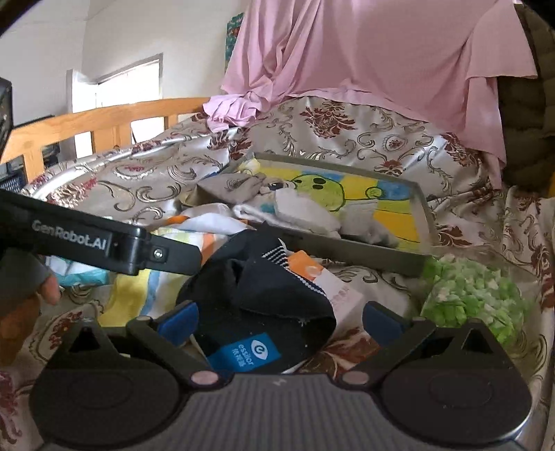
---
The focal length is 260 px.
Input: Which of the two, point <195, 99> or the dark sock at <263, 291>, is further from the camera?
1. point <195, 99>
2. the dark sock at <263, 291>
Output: 1
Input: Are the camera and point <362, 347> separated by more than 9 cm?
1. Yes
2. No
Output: 1
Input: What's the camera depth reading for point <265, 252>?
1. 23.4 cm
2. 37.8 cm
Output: 1
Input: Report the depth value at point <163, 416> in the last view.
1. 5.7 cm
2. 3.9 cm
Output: 2
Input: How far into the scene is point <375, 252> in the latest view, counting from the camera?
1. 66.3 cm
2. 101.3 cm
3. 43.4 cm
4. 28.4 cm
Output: 4
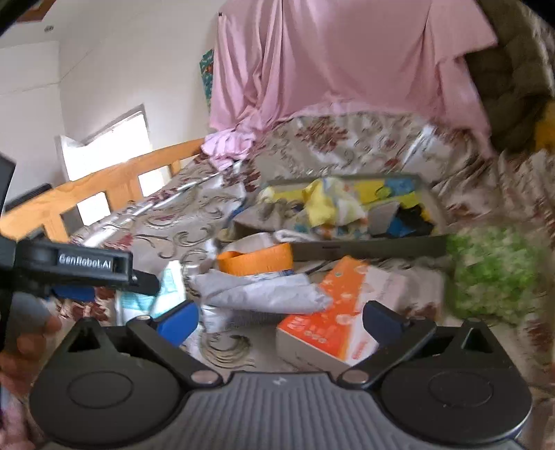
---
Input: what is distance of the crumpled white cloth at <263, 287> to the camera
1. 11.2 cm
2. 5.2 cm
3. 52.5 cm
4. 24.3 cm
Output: 4
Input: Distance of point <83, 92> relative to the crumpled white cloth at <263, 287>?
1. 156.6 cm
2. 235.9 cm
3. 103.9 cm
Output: 2
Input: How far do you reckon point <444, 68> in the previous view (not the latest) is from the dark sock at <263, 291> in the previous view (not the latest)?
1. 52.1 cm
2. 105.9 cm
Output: 2
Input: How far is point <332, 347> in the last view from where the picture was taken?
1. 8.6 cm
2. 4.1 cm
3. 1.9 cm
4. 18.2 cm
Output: 4
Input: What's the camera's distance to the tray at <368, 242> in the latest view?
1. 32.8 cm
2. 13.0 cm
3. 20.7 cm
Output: 1
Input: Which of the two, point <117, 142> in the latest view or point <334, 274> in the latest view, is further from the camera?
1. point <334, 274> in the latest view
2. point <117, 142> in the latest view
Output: 2
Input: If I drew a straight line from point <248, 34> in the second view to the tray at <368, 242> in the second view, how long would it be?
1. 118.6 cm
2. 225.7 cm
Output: 1
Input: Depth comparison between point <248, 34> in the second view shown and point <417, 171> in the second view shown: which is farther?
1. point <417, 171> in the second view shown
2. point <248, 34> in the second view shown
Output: 2
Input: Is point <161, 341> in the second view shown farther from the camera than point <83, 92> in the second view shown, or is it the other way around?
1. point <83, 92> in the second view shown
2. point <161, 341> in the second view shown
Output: 1
